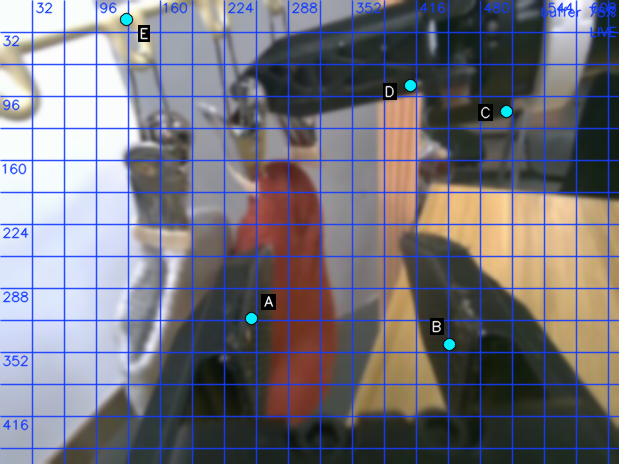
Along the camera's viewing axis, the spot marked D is 12.3 centimeters out.
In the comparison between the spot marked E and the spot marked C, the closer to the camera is the spot marked E.
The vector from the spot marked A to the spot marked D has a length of 9.1 centimeters.
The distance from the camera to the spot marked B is 7.4 centimeters.
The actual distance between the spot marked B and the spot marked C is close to 9.3 centimeters.
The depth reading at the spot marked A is 7.6 centimeters.
